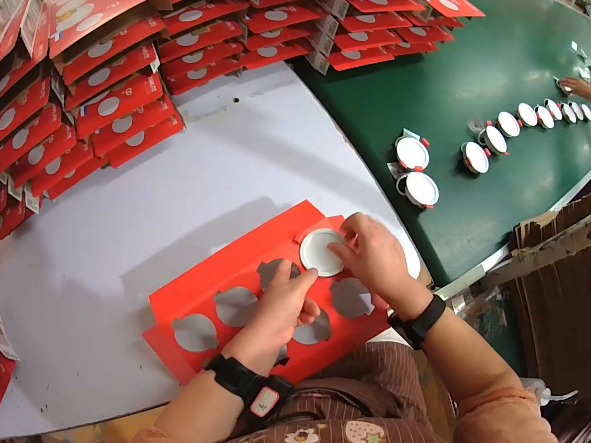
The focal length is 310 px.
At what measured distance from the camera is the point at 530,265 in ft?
1.310

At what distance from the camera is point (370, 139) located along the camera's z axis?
2.096 ft

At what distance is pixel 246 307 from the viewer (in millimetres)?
505

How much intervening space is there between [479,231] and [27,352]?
1026mm

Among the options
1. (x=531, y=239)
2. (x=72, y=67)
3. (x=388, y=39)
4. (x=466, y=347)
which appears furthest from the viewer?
(x=388, y=39)

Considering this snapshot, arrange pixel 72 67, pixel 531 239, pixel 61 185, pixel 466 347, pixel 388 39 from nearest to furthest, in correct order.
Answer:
pixel 466 347
pixel 72 67
pixel 531 239
pixel 61 185
pixel 388 39

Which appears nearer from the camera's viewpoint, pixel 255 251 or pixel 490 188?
pixel 255 251

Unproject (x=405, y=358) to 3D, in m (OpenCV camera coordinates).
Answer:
(0.215, 0.248, 0.508)

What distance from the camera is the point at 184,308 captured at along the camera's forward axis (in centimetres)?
42.0

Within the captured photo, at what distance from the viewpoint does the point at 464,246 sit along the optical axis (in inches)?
21.84

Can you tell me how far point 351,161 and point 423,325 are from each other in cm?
36.6

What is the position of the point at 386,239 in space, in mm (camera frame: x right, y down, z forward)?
(127, 23, 412)

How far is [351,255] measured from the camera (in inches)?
16.76

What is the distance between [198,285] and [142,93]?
35.3 centimetres

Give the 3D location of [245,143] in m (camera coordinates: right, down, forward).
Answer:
(-0.103, -0.168, 0.635)

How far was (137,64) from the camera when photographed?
1.349 ft

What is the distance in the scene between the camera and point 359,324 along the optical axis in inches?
17.78

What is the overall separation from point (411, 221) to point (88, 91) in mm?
642

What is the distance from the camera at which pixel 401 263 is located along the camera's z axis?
1.319ft

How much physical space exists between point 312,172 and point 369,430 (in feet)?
1.550

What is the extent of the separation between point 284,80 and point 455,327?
646 millimetres

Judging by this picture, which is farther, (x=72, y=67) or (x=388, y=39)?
(x=388, y=39)

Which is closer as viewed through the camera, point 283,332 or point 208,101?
point 283,332
